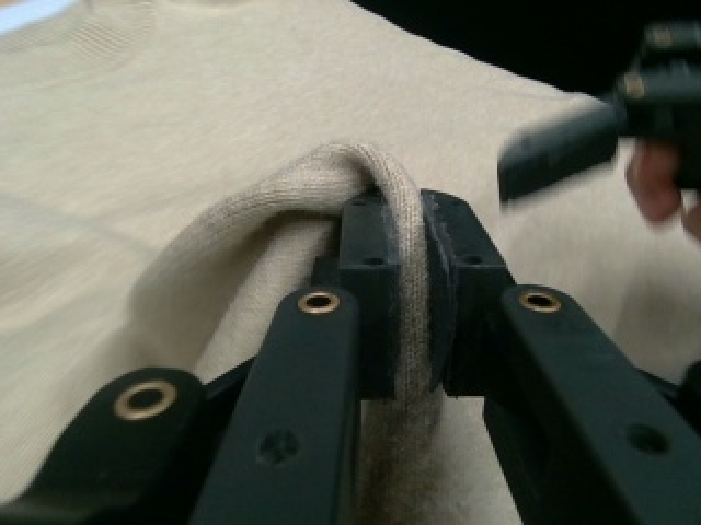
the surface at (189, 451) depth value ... 0.059 meters
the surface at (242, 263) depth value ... 0.133 meters
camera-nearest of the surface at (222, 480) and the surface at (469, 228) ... the surface at (222, 480)
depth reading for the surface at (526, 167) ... 0.142 meters
